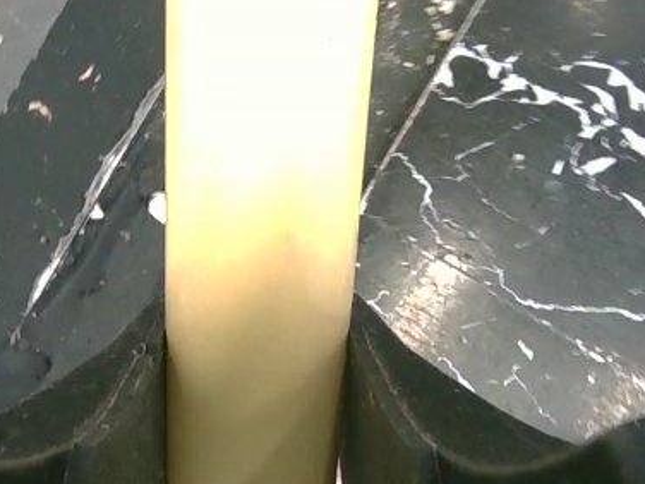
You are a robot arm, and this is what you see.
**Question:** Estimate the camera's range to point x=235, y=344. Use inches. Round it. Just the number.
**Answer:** 4

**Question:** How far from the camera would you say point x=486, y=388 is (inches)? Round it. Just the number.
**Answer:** 11

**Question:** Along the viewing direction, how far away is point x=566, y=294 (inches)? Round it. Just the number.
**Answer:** 11

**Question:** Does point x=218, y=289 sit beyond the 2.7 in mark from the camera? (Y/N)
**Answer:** Y

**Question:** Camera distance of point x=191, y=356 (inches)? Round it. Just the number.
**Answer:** 4

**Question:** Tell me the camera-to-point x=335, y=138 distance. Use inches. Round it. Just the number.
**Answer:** 4

